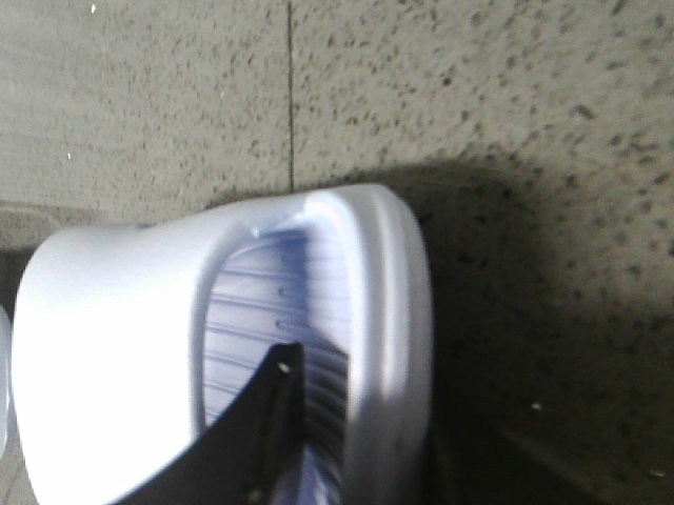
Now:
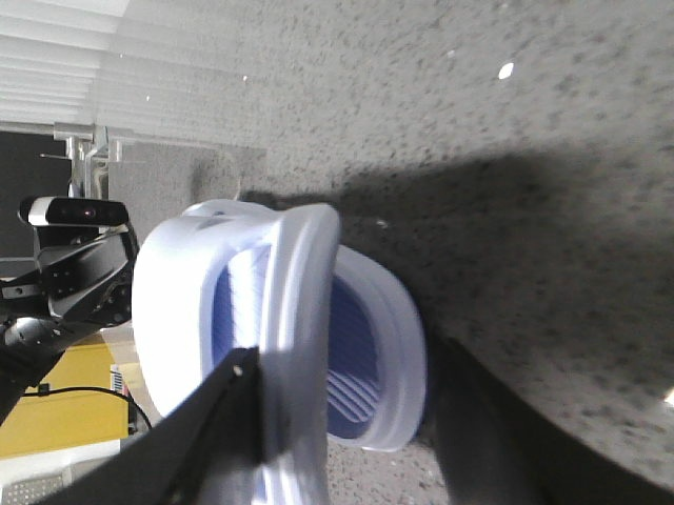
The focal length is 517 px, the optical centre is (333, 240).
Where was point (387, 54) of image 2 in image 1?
[115, 162]
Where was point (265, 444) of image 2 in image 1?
on the gripper
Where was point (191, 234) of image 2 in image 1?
moved
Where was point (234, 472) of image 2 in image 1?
on the gripper
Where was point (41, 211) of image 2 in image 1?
out of view
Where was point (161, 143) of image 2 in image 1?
out of view
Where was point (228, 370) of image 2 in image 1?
on the gripper
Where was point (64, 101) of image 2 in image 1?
out of view
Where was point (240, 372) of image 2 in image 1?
on the gripper
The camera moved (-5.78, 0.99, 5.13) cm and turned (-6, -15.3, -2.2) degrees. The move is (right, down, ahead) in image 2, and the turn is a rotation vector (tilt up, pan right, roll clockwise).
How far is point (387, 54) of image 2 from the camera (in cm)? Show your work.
Match in image 1: (115, 162)
Lens distortion: small
With the camera's turn undone = (115, 162) rotated by (6, 15.3, 2.2) degrees = (265, 107)
Shift in x = 265 − 387 = -122 px
Pixels from centre = 265 − 333 = -68 px
Depth = (focal length × move right − pixels from centre × move ahead) ÷ shift = (517 × (-5.78) − (-68) × 5.13) ÷ (-122) = (-2988.26 − (-348.84)) ÷ (-122) = -2639.42 ÷ (-122) = 21.6 cm
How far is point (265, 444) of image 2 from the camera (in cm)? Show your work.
Match in image 1: it moves with the camera, so can't triangulate
Estimated depth ≈ 10.6 cm
